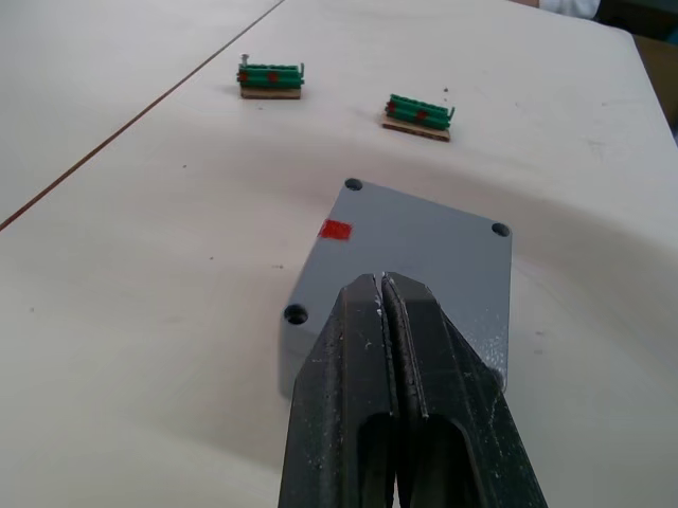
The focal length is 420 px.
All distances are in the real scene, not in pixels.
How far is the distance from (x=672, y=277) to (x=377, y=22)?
347mm

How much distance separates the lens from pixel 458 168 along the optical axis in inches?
11.16

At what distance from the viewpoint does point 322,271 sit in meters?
0.140

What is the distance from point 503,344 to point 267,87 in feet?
0.829

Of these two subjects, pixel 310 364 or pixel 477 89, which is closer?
pixel 310 364

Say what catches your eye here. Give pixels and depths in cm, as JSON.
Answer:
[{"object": "lid", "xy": [418, 249], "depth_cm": 15.3}]

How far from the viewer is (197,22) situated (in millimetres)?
367

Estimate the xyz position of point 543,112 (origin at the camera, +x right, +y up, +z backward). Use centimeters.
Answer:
(17.7, 12.1, -35.6)

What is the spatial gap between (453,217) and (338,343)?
0.110 meters

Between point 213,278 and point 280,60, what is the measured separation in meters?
0.226

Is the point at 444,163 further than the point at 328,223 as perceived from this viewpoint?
Yes

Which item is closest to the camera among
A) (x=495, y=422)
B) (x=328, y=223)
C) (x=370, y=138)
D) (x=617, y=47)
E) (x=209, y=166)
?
(x=495, y=422)

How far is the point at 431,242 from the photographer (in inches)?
6.13

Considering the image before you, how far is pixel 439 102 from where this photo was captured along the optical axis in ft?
1.108

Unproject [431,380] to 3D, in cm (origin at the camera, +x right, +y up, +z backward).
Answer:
(1.4, -1.9, -6.1)

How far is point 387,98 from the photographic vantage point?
32.9 centimetres

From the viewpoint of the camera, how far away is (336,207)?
16.0cm

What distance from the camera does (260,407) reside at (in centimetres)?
16.1
